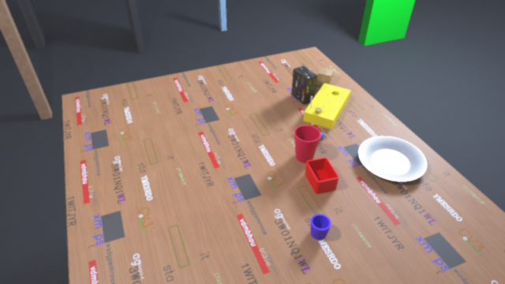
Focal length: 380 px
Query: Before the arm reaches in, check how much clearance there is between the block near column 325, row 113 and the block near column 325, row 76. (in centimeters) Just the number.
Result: 3.9
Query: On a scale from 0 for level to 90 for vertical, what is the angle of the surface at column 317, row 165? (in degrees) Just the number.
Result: 90
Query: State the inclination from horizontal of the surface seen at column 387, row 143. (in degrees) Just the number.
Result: 25
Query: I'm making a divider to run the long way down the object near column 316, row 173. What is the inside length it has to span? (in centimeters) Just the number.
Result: 7.9
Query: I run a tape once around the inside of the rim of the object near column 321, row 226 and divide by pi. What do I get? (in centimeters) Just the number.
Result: 4.0
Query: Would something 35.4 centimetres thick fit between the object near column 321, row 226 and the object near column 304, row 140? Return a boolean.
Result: False
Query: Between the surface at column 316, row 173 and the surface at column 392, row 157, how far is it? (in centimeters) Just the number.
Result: 24.7
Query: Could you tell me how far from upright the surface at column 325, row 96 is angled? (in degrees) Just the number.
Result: 90
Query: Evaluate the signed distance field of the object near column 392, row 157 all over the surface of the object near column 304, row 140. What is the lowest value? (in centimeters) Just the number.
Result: 12.8
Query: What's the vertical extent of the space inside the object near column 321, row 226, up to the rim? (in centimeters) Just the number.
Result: 3.7
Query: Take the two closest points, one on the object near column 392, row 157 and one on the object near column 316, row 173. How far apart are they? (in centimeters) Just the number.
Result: 10.4
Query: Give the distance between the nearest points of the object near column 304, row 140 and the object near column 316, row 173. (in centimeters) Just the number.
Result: 3.0
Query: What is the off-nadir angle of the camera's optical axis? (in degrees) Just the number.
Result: 49
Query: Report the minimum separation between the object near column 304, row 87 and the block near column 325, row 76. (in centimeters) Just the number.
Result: 7.7
